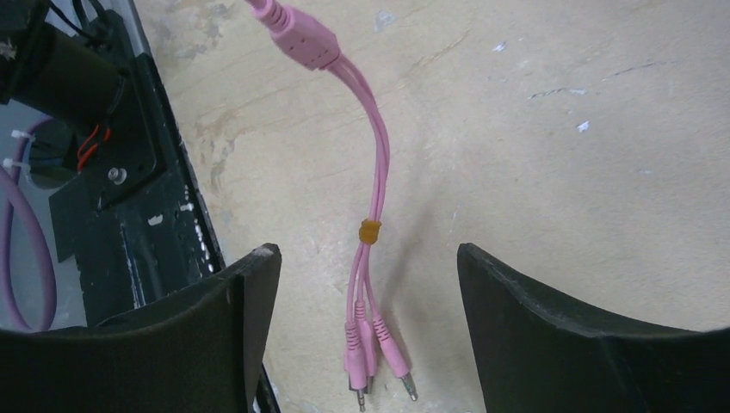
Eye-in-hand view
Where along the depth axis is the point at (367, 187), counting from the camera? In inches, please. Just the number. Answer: 9.3
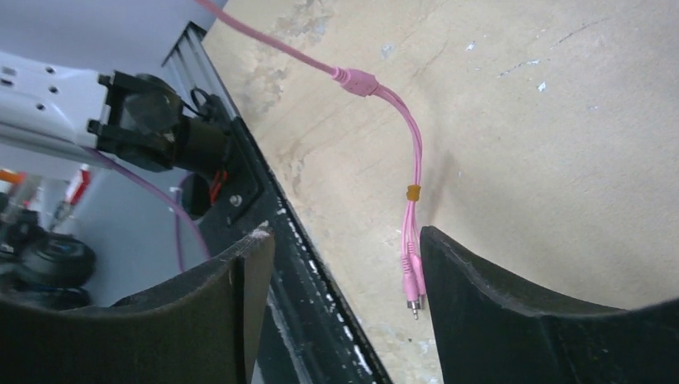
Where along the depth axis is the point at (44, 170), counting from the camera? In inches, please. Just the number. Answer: 35.0
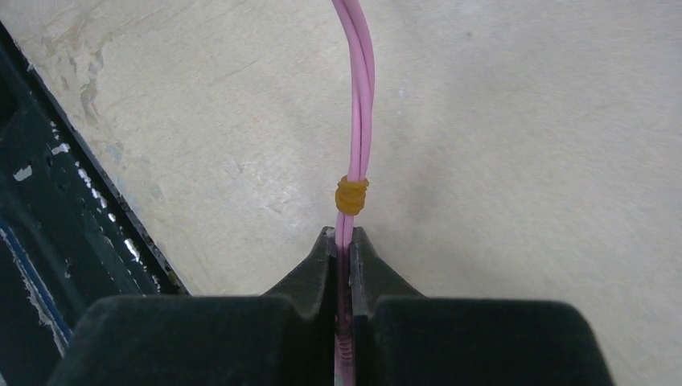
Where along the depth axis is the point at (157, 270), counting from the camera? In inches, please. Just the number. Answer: 7.2
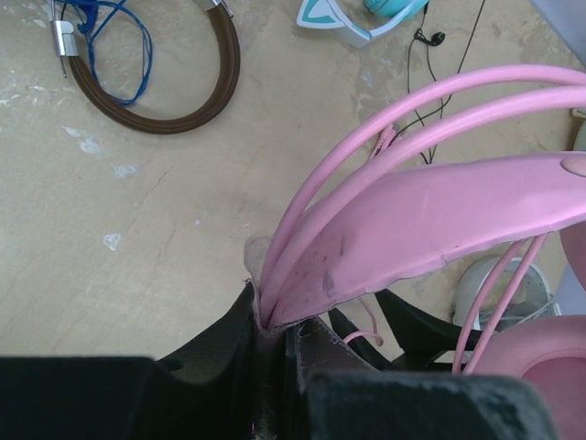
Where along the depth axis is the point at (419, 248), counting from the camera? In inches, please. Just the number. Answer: 3.7
